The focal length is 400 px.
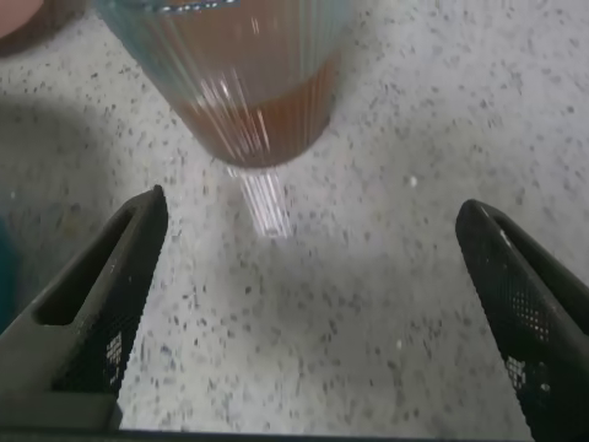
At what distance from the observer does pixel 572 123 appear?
0.192 meters

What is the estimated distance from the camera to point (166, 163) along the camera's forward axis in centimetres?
19.8

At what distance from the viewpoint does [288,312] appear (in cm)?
17.3

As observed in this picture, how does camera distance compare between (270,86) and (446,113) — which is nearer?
(270,86)

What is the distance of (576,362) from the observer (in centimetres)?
7.4

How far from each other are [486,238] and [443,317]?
72 mm

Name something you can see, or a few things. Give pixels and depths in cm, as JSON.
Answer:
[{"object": "cup", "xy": [243, 74], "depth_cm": 12.0}]

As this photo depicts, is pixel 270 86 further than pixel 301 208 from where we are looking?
No

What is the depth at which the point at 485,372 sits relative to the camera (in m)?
0.162

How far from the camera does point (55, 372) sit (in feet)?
0.213

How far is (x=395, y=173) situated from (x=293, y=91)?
74mm

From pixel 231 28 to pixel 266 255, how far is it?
0.102m

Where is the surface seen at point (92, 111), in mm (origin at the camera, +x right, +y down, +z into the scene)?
(-109, -59, 209)

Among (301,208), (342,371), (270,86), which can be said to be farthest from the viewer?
(301,208)

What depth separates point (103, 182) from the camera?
0.196 metres

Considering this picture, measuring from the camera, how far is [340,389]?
0.535ft

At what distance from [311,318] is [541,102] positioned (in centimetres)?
15.2

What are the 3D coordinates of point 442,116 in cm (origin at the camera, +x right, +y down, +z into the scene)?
(7.2, -5.1, 19.7)
